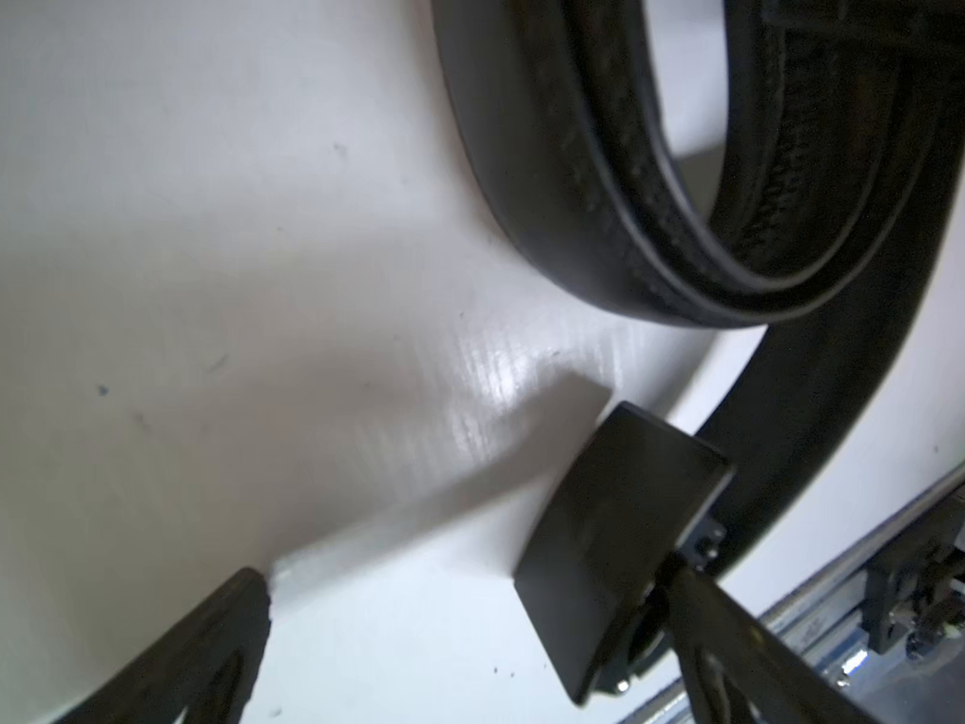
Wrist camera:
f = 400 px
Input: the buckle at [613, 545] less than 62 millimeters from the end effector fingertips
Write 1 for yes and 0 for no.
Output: 1
